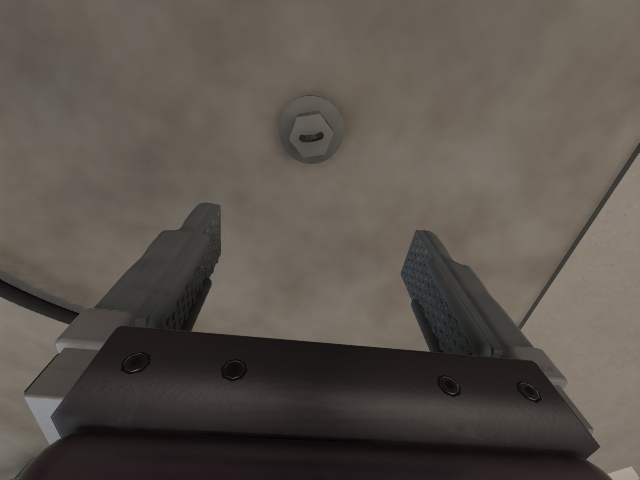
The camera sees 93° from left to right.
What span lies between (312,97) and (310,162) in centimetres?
7.6

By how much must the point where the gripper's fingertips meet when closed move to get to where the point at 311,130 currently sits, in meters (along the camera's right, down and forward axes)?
(-0.008, -0.125, 0.191)

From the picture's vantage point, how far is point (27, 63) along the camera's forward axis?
334 mm

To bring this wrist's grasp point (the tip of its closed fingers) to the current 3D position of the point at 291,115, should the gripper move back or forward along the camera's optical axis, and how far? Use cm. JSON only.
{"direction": "forward", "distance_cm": 20.8}

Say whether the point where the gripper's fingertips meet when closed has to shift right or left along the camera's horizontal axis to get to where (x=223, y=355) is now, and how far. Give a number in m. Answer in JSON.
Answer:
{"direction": "left", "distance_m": 0.018}

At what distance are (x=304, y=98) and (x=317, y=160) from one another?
7.4cm

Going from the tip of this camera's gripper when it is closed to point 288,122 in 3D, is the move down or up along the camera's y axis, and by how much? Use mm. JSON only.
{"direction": "up", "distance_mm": 142}

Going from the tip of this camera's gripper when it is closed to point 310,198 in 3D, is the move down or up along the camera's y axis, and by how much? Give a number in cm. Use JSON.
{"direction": "up", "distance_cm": 5.9}

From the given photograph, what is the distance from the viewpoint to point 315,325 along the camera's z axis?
1.795ft

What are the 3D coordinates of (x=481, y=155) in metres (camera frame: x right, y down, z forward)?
(0.214, -0.112, 0.402)

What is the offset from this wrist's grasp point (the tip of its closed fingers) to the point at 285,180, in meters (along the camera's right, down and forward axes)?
(-0.045, -0.081, 0.256)

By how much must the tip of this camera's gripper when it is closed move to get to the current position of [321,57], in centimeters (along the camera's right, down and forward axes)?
(0.3, -20.5, 18.6)

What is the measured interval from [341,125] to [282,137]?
7.4 centimetres

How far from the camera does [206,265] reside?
0.127 m

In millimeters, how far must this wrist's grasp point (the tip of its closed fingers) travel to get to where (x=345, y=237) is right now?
307

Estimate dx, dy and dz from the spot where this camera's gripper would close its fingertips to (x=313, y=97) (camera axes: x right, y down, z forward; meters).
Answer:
(-0.006, -0.167, 0.199)

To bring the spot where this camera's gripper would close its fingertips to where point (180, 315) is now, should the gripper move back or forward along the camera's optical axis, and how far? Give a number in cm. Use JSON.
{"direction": "back", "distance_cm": 5.2}

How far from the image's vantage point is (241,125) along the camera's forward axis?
1.224 ft

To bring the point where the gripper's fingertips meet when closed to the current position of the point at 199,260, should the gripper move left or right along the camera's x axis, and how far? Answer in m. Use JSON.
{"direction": "left", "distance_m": 0.041}

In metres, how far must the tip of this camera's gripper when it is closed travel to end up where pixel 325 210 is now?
0.284
